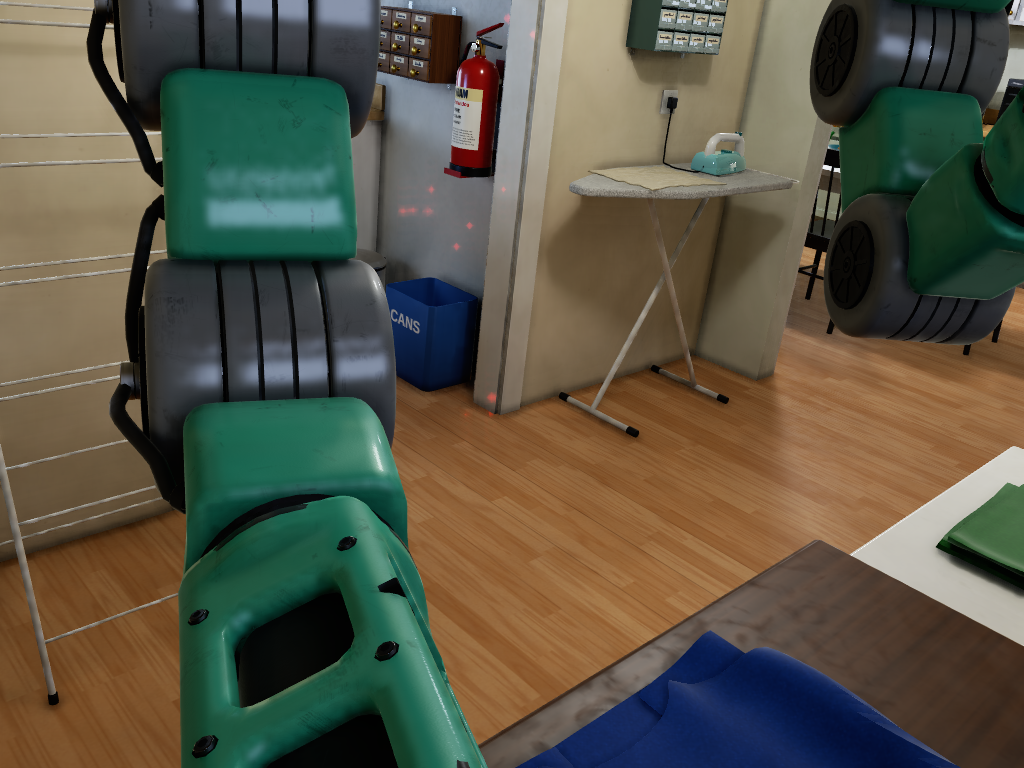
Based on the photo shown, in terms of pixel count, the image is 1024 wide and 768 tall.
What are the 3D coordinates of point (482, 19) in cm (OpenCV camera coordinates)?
(-10.3, -127.2, 315.4)

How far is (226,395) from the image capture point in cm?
34.0

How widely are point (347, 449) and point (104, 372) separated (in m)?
2.15

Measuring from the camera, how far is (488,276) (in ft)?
10.36

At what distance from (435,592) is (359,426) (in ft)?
6.71

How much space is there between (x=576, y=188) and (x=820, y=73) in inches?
85.66

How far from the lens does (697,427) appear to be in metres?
3.37

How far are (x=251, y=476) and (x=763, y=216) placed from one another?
3641 millimetres

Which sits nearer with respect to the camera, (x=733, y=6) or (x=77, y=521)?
(x=77, y=521)

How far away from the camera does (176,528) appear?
7.969 ft

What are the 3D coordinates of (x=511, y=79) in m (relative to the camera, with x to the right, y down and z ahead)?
(-0.002, -0.972, 2.884)

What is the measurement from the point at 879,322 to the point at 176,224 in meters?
0.45

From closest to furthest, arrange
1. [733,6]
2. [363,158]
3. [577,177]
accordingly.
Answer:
[577,177] → [733,6] → [363,158]

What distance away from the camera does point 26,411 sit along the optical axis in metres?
2.13

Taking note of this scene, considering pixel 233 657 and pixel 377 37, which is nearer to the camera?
pixel 233 657

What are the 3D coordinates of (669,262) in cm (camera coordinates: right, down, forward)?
(58.7, -45.3, 336.7)

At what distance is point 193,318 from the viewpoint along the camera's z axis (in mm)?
338

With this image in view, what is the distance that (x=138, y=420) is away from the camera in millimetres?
2336

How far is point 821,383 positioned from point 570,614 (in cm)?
211.7

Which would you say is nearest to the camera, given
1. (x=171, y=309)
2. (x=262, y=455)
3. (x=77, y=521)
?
(x=262, y=455)

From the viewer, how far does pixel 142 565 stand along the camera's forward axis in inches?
89.28

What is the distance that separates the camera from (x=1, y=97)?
186.5 centimetres

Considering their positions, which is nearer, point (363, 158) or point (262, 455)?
point (262, 455)
